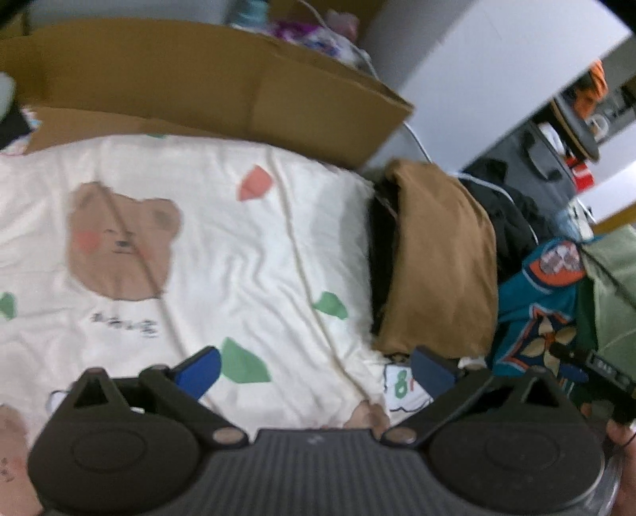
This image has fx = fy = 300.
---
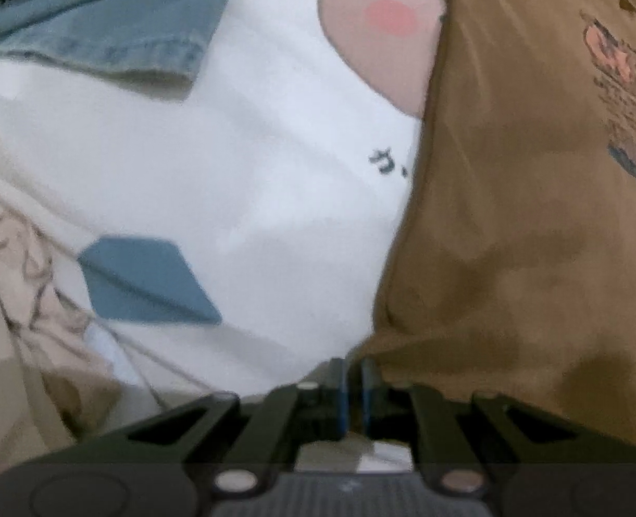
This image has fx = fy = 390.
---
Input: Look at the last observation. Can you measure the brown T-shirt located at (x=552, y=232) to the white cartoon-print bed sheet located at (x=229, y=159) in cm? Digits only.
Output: 18.0
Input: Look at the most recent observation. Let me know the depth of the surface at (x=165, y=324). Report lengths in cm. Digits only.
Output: 14.5
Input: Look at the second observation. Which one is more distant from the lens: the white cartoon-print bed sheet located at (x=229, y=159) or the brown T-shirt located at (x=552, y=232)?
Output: brown T-shirt
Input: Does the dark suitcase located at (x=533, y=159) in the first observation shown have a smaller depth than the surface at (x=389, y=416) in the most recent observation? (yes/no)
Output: No.
